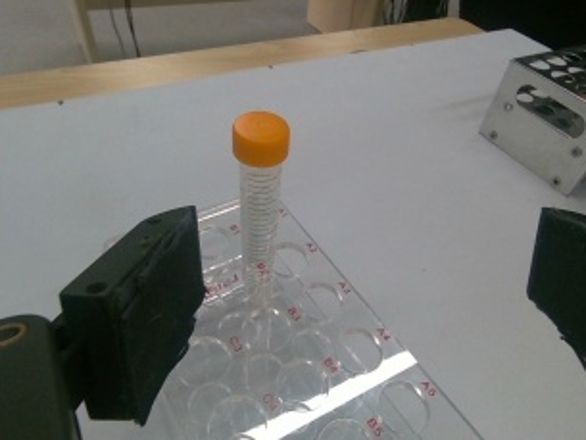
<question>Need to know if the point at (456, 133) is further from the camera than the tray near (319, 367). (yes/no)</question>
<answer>Yes.</answer>
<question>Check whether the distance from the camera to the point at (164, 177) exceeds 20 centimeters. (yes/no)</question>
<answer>Yes.</answer>
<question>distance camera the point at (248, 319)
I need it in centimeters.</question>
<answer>15.4 centimeters.</answer>
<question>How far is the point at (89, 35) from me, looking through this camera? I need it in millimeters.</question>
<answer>1430 millimeters.</answer>
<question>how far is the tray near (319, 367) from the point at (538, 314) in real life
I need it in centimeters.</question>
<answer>17.7 centimeters.</answer>
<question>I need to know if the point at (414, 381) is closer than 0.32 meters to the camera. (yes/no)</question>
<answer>Yes.</answer>
